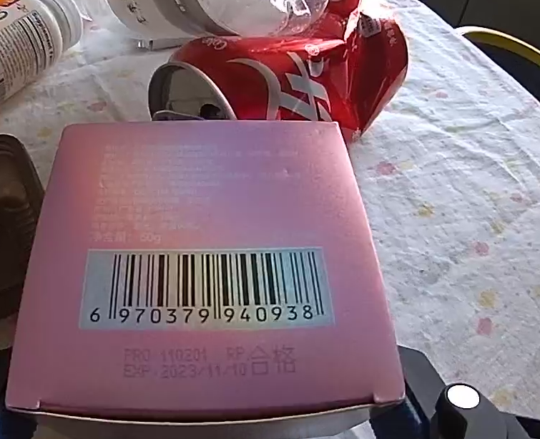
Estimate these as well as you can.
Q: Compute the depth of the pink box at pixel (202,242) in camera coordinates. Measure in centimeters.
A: 9.0 centimeters.
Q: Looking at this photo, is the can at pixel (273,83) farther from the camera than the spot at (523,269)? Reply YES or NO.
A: NO.
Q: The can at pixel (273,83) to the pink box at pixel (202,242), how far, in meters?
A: 0.069 meters.
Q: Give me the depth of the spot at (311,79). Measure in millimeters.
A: 145 millimeters.
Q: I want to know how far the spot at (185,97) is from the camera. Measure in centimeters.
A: 14.6 centimeters.
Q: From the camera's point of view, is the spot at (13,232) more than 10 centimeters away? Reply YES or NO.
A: YES.
